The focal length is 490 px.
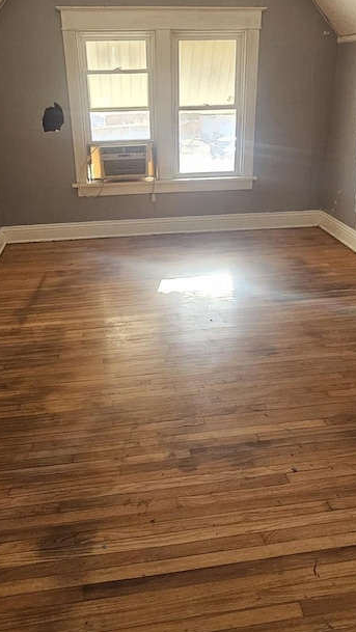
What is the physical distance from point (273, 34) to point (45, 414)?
4134 mm

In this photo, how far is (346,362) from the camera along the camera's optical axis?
300 cm

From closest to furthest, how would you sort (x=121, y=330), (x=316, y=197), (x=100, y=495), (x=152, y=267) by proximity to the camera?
(x=100, y=495)
(x=121, y=330)
(x=152, y=267)
(x=316, y=197)

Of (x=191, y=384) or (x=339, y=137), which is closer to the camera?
(x=191, y=384)

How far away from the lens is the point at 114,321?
3.49 m

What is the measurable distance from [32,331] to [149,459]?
1.52 m

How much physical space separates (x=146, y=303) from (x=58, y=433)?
4.81 ft

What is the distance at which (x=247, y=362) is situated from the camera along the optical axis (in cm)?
300

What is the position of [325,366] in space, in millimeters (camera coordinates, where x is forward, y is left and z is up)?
(2967, -875, -291)

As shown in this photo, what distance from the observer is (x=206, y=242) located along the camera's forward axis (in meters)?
4.98

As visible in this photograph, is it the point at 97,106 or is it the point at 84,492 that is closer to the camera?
the point at 84,492

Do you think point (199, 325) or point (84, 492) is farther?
point (199, 325)

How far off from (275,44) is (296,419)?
3.82 m

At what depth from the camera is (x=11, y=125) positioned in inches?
181

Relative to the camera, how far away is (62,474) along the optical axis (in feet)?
7.30

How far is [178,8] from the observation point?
4.33 metres

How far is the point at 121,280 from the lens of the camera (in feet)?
13.5

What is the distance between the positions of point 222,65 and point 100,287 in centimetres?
260

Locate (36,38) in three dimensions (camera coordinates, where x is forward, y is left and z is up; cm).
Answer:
(431, 130, 256)

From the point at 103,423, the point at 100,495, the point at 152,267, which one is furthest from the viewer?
the point at 152,267

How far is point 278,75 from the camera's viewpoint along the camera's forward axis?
475 centimetres

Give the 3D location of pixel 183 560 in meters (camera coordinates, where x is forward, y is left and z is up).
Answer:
(1.85, -0.02, -0.88)
